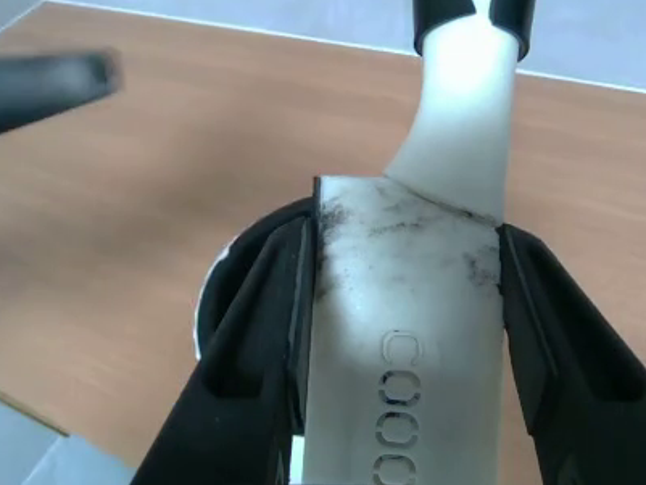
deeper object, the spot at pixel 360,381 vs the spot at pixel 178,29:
The spot at pixel 178,29
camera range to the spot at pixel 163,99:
0.850 m
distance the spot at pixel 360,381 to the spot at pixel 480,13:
0.102 m
